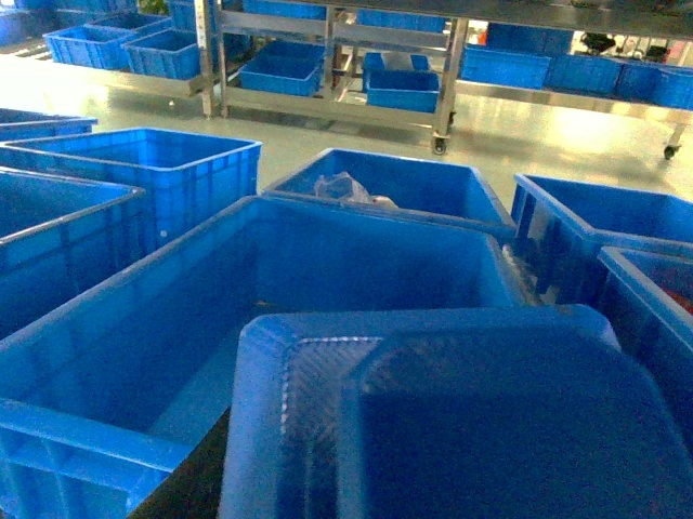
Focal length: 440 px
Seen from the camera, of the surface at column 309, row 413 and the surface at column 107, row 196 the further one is the surface at column 107, row 196.
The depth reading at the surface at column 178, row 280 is 0.401 m.
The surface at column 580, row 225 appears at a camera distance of 0.591 m.
